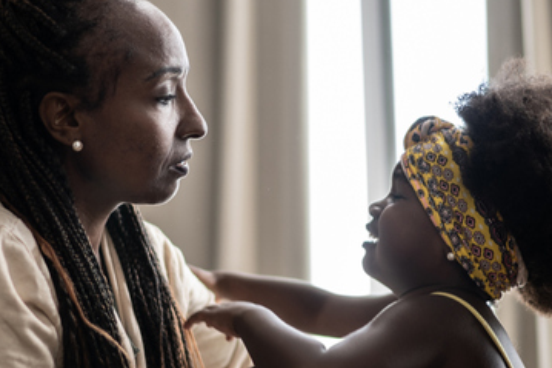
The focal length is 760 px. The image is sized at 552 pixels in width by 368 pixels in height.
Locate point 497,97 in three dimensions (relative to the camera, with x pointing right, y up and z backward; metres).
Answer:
(0.34, 0.13, -1.19)

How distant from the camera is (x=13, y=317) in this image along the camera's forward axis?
2.59ft

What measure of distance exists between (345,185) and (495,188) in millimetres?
1211

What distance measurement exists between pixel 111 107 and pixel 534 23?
1.55 metres

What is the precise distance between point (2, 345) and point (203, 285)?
0.67m

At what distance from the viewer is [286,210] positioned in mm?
2238

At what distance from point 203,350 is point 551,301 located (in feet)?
1.98

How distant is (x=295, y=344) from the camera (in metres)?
0.94

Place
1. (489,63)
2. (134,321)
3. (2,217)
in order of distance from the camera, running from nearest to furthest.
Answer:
1. (2,217)
2. (134,321)
3. (489,63)

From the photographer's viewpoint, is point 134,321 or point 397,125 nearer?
point 134,321

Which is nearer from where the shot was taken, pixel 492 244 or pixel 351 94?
pixel 492 244

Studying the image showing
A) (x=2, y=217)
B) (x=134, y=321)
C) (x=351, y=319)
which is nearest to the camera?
(x=2, y=217)

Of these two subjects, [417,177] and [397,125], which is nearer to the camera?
[417,177]

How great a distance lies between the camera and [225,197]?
2.22 metres

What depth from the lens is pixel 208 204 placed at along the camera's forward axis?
229 cm

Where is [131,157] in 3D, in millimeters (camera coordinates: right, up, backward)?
(-201, 36, -1044)

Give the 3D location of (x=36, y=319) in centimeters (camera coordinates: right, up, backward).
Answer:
(-26, -15, -82)

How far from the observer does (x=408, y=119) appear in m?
2.37

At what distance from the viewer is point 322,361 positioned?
0.93 meters

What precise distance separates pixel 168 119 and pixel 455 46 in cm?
150

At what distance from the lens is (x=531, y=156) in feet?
3.65

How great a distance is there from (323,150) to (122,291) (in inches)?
52.0

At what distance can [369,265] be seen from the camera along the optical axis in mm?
1198
